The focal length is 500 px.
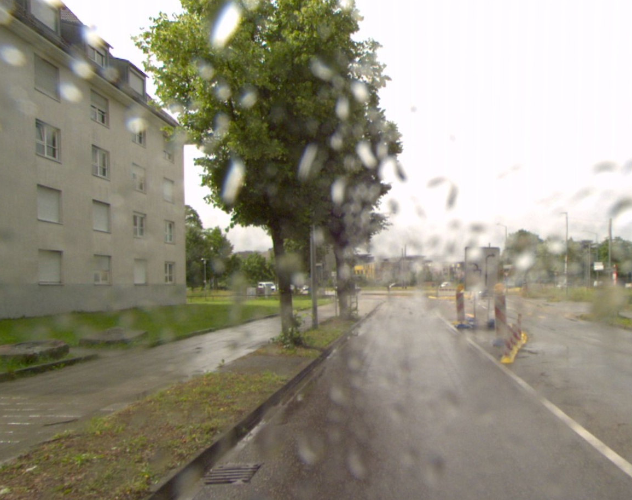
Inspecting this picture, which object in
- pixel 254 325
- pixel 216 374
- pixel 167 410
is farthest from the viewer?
pixel 254 325

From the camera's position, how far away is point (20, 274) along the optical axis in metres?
21.9

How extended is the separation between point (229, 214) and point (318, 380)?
13.6ft

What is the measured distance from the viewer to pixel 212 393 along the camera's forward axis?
7457mm

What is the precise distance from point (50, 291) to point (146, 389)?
1761 centimetres

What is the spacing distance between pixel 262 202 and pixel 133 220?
851 inches

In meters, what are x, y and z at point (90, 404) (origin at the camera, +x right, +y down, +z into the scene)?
(-2.93, 2.10, 7.20)

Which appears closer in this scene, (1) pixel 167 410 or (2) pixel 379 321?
(1) pixel 167 410

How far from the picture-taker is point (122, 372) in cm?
972

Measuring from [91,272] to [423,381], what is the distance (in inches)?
867

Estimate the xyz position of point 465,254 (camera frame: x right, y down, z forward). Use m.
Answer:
(5.49, 0.17, 17.28)

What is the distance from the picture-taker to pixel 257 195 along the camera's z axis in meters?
11.4

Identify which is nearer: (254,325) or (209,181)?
(209,181)

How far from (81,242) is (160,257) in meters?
7.51

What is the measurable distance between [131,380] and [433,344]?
7749mm

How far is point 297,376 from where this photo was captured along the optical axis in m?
8.87

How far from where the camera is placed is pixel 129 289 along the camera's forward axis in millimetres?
29616

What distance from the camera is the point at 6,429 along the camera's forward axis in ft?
20.1

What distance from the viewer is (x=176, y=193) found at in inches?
1418

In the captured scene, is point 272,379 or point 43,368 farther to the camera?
point 43,368

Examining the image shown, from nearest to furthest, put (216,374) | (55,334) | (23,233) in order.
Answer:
1. (216,374)
2. (55,334)
3. (23,233)

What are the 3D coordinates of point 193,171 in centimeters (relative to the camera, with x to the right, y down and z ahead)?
(-238, -158, 1112)

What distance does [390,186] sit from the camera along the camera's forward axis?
20.8 m
